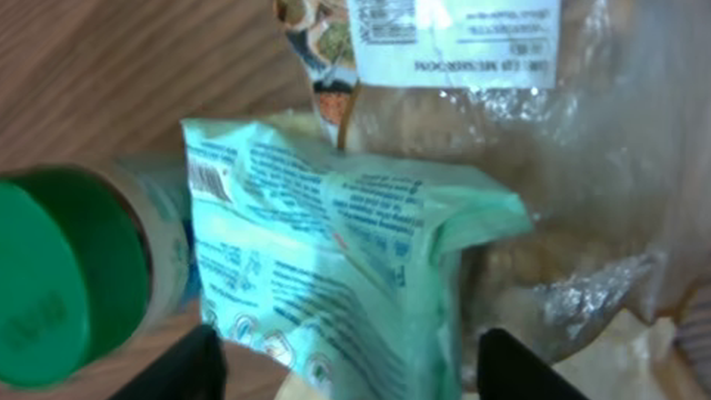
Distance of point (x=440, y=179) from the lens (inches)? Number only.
4.1
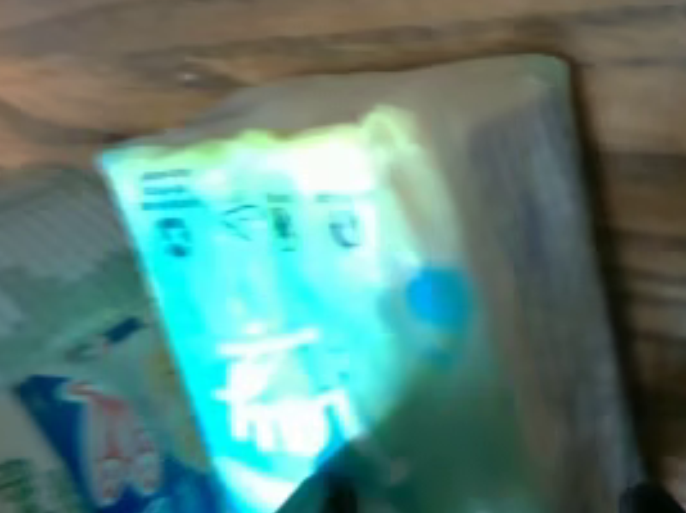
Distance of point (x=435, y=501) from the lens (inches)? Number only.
3.3
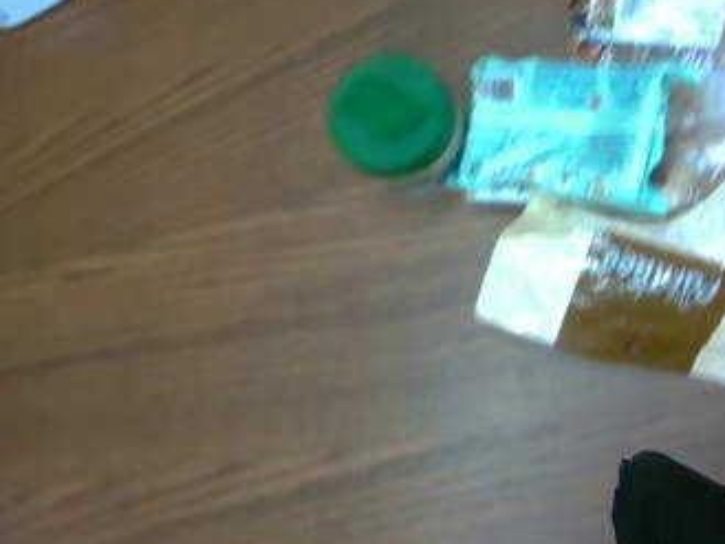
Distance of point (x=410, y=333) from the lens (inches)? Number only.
17.6
